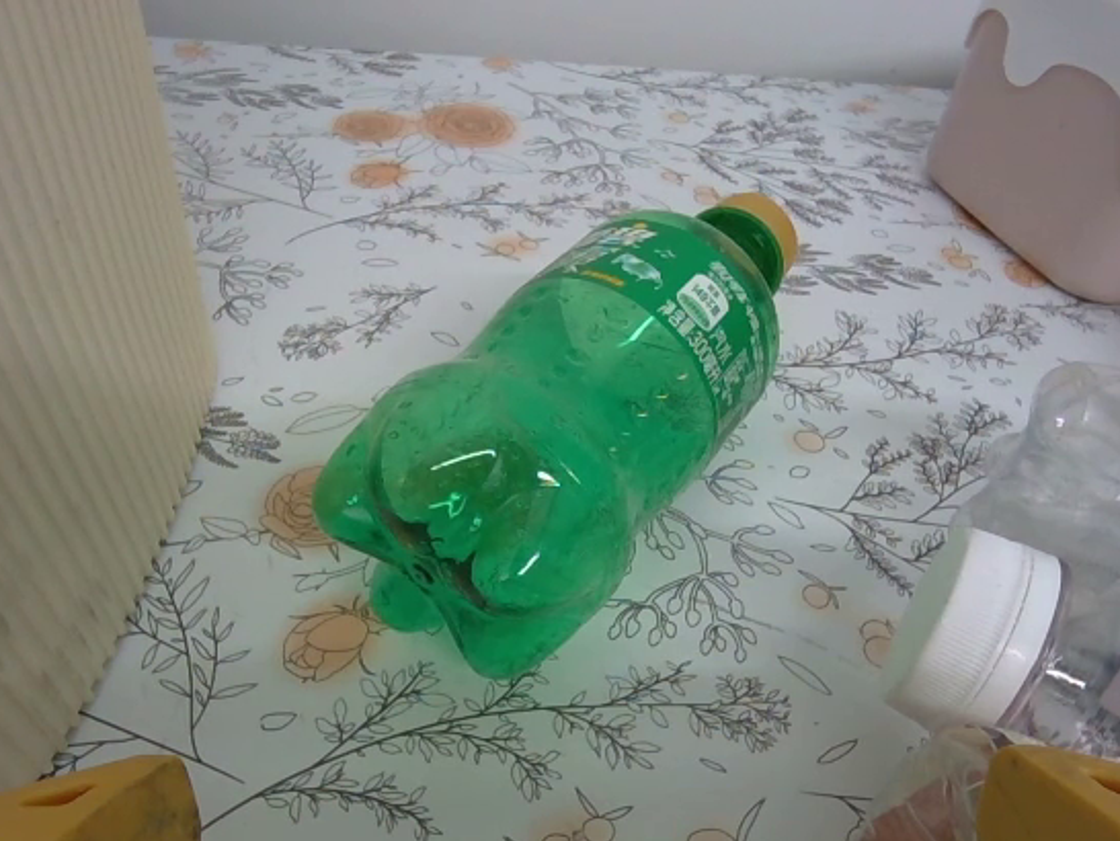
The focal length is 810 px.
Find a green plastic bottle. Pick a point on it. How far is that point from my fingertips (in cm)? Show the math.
Where the fingertips would meet: pixel (586, 793), depth ≈ 9.3 cm
Green plastic bottle: pixel (503, 476), depth ≈ 14.5 cm
Forward = object depth - fingertip depth = 14.5 - 9.3 = 5.2 cm
Right of the fingertips ≈ -1.4 cm
Down from the fingertips ≈ -3.8 cm
Total distance = sqrt(forward^2 + right^2 + down^2) = sqrt(5.2^2 + (-1.4)^2 + (-3.8)^2) = 6.6 cm
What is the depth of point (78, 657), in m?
0.158
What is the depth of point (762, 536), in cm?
21.2
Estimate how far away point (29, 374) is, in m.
0.136
